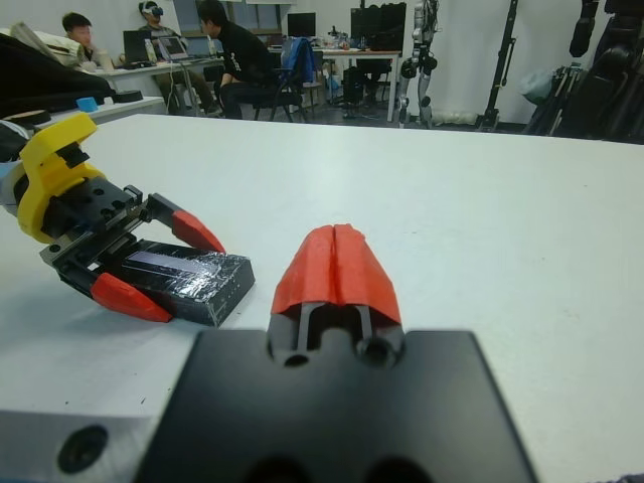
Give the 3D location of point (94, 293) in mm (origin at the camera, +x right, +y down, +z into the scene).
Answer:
(-154, 21, 193)

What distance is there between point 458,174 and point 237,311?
34.6 centimetres

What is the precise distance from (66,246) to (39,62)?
53.55 inches

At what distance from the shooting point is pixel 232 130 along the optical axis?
669 mm

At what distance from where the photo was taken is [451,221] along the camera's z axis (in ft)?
1.020

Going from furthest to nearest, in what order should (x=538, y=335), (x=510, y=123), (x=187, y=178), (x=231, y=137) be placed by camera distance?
1. (x=510, y=123)
2. (x=231, y=137)
3. (x=187, y=178)
4. (x=538, y=335)

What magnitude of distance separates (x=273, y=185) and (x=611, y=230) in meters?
0.378

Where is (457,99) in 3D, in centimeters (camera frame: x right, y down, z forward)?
(127.9, -164.2, 304.6)

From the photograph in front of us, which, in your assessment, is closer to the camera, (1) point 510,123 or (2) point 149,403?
(2) point 149,403

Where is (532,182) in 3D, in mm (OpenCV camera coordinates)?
(256, -99, 380)

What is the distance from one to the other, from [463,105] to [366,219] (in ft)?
11.079

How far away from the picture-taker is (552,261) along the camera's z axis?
253 millimetres

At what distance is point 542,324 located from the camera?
20.0 centimetres

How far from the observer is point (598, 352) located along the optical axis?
18.0cm

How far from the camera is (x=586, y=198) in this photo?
341mm

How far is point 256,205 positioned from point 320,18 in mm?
4096

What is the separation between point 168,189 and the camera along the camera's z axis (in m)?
0.409

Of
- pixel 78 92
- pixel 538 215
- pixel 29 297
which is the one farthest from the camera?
pixel 78 92

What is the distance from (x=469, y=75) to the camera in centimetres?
290.3

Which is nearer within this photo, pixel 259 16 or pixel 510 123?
pixel 510 123

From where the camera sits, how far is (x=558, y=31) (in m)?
2.284

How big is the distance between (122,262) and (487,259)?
0.968 feet

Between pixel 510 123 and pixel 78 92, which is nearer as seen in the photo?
pixel 78 92
